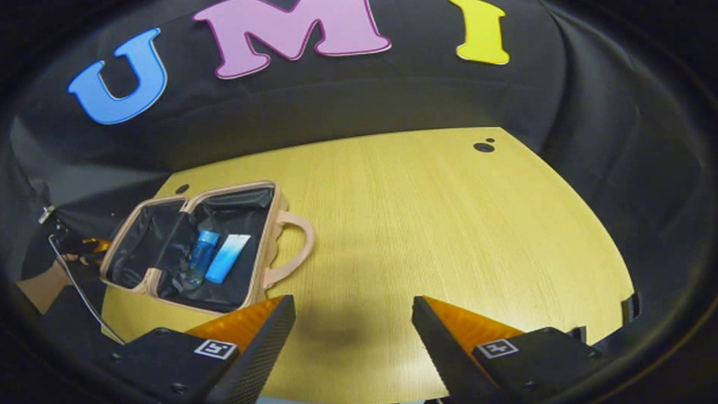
the point at x=297, y=96 camera depth	480 mm
estimated depth of the point at x=220, y=92	401 mm
the point at x=267, y=71 depth from viewpoint	391 mm
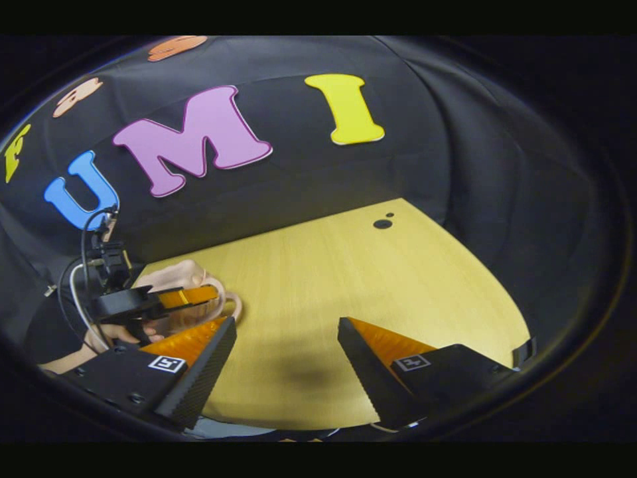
the point at x=348, y=390 camera depth	220 mm
estimated depth of the point at x=229, y=289	485 mm
the point at x=160, y=248 depth from viewpoint	568 mm
